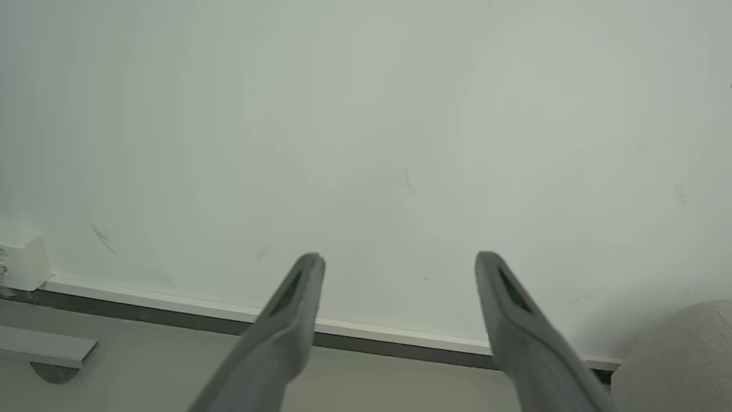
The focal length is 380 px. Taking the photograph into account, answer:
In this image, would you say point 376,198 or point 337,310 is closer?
point 376,198

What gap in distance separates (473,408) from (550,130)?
46.7 centimetres

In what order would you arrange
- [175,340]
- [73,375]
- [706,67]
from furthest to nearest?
[175,340] > [73,375] > [706,67]

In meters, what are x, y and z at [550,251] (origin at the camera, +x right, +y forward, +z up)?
(0.293, 0.586, -0.073)

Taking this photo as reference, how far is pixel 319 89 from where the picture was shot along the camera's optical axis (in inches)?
18.98

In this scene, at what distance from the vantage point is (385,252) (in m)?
0.595

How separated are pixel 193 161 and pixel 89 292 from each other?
315 mm

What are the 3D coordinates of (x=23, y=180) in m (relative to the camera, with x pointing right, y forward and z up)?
(-0.499, 0.555, 0.037)

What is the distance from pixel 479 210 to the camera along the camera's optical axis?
21.85 inches

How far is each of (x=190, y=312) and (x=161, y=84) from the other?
0.376 metres

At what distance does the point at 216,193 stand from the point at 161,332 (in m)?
0.286

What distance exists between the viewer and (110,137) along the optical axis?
52.1 cm

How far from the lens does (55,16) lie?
45.2 centimetres

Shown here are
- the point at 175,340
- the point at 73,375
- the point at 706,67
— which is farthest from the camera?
the point at 175,340

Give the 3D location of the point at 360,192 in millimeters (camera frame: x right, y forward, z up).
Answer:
(-10, 548, 20)

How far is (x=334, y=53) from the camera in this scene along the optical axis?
462 mm

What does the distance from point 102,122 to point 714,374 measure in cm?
84.9

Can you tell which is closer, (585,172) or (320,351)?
(585,172)

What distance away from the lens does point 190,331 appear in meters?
0.664

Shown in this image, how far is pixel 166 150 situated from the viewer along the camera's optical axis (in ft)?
1.732

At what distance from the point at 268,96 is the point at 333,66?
0.094 metres

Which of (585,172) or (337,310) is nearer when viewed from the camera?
(585,172)

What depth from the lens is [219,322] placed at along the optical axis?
663 millimetres
